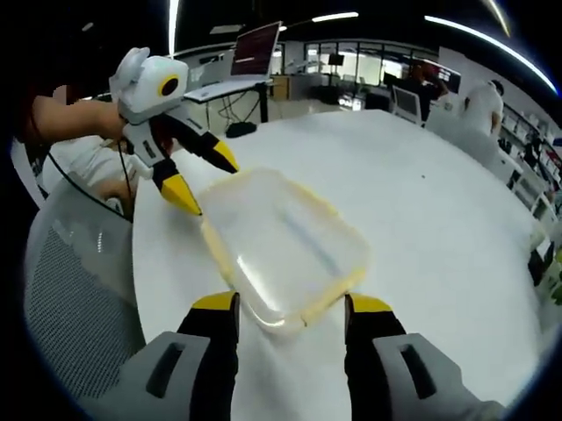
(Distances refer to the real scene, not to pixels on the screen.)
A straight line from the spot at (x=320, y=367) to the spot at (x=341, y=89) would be 5.3m long.
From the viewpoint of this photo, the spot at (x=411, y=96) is 1.4m away.
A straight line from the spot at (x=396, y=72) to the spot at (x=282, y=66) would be 3.1m long.
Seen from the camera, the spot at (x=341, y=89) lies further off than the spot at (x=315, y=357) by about 3.8m.
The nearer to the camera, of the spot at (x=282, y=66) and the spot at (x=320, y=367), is the spot at (x=320, y=367).
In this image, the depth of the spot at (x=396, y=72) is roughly 3.1m.
